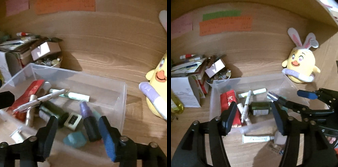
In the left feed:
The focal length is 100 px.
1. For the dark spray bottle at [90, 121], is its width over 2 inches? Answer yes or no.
no
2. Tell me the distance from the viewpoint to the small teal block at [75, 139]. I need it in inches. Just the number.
6.2
